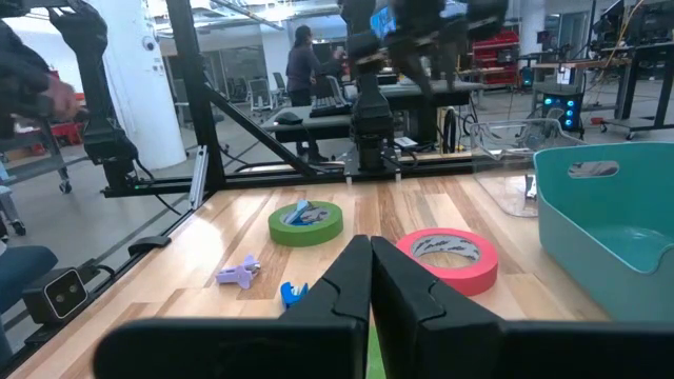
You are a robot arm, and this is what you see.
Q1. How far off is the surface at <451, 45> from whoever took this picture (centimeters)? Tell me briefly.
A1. It's roughly 39.1 cm from the lens.

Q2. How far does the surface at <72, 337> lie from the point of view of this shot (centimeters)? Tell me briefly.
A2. Approximately 36.1 cm.

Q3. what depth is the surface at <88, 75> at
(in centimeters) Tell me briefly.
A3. Maybe 73.9 cm.

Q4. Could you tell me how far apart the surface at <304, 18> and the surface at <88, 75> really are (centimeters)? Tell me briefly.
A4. They're about 425.9 cm apart.

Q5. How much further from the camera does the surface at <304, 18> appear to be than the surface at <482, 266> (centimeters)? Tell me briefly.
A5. Around 411.2 cm deeper.

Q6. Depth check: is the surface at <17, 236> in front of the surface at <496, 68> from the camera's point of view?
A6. yes

